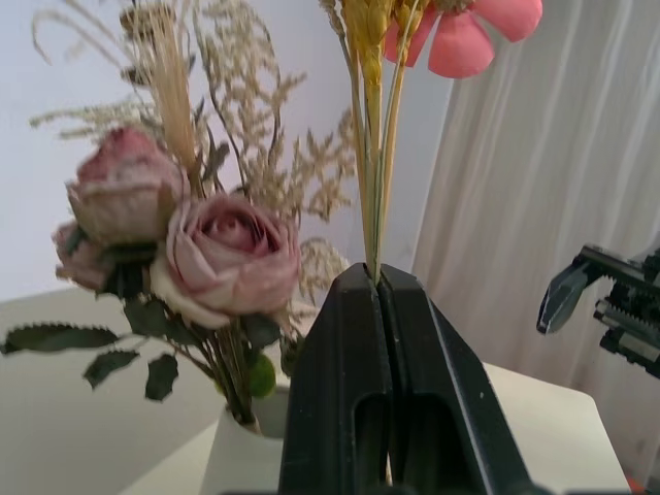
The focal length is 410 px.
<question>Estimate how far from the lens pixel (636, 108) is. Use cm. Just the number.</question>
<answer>110.1</answer>
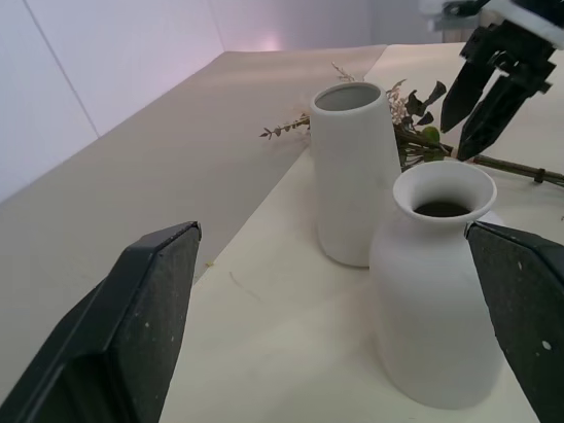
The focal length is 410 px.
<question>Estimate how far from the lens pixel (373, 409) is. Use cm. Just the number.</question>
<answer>25.6</answer>
